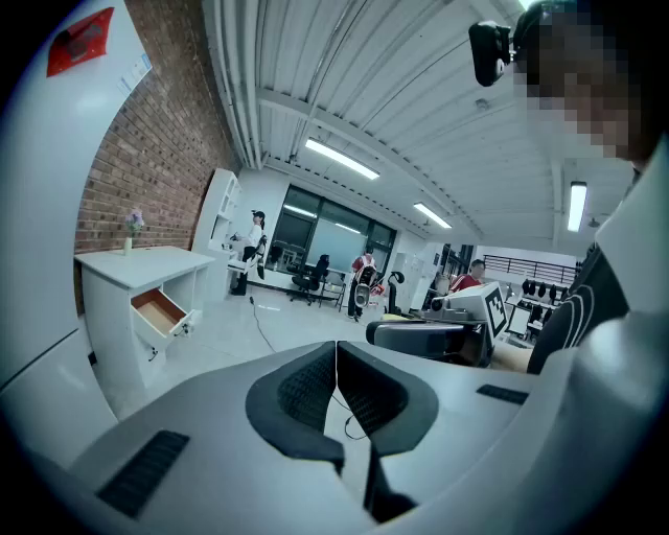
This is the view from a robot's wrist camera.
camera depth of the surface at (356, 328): 9 feet.
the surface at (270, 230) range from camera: 12 feet.
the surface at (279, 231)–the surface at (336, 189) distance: 6 feet.
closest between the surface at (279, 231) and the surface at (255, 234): The surface at (255, 234).
